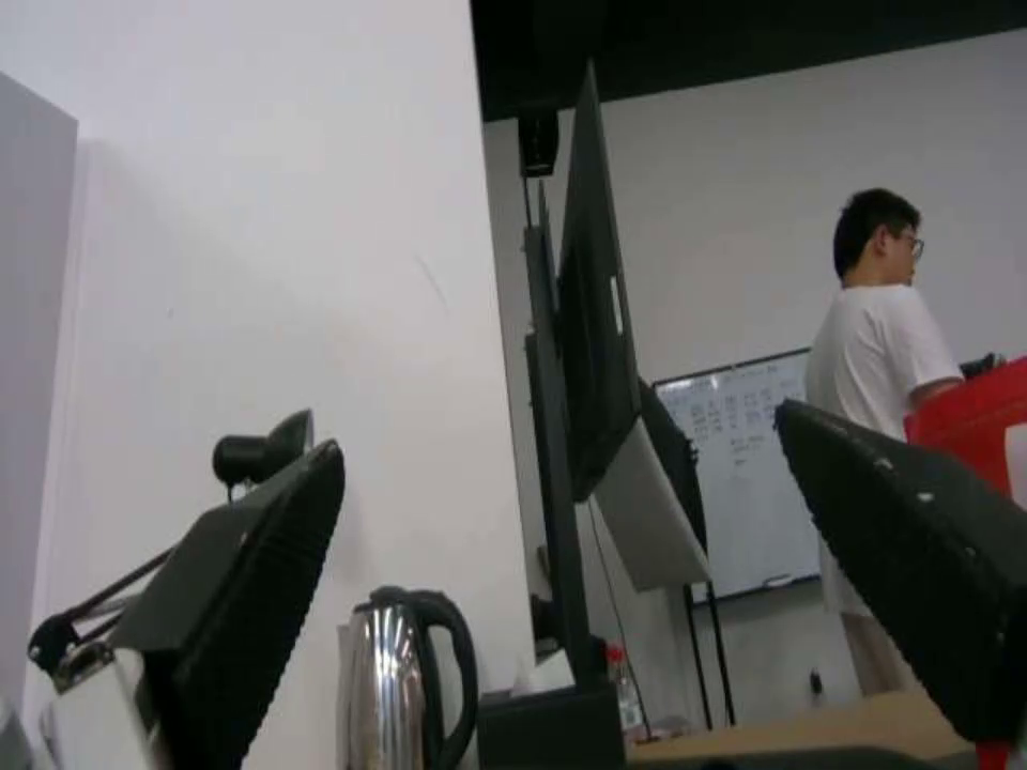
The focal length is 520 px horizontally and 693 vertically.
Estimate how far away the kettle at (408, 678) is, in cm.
81.4
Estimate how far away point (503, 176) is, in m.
3.393
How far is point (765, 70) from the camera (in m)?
3.307
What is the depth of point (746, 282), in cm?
309.6
